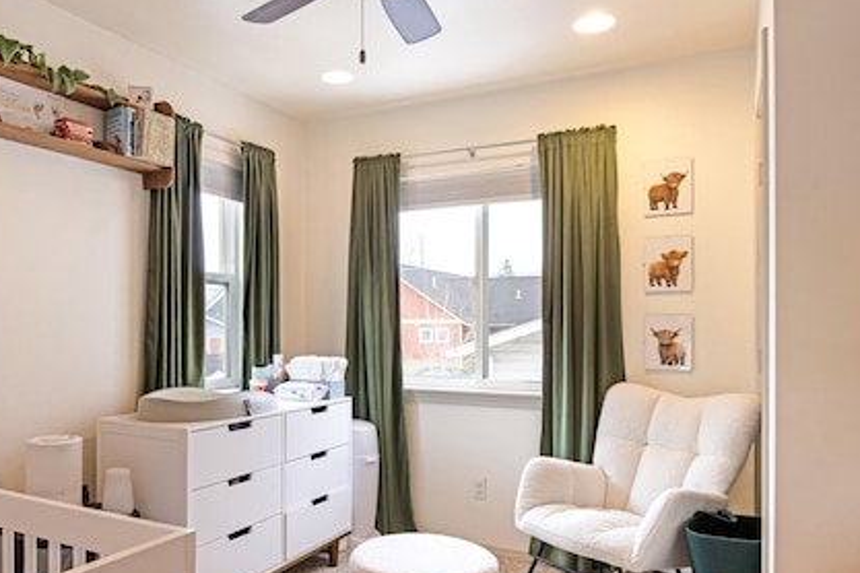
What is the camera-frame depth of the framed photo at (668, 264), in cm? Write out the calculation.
Opposite edges: (668, 236), (668, 293)
Real span parallel to the image plane ≈ 26.7 cm
Span in pixels = 293 - 236 = 57 px
Focal length ≈ 670 px
Distance = focal length * real span / span in pixels = 670 * 26.7 / 57 = 313.8 cm
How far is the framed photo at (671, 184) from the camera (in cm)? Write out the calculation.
Opposite edges: (668, 158), (668, 216)
Real span parallel to the image plane ≈ 26.6 cm
Span in pixels = 216 - 158 = 58 px
Distance = focal length * real span / span in pixels = 670 * 26.6 / 58 = 307.3 cm
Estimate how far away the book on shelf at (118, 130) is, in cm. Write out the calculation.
Opposite edges: (123, 105), (123, 155)
Real span parallel to the image plane ≈ 20.2 cm
Span in pixels = 155 - 105 = 50 px
Distance = focal length * real span / span in pixels = 670 * 20.2 / 50 = 270.7 cm
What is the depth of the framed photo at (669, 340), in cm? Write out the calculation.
Opposite edges: (669, 314), (669, 371)
Real span parallel to the image plane ≈ 26.5 cm
Span in pixels = 371 - 314 = 57 px
Distance = focal length * real span / span in pixels = 670 * 26.5 / 57 = 311.5 cm
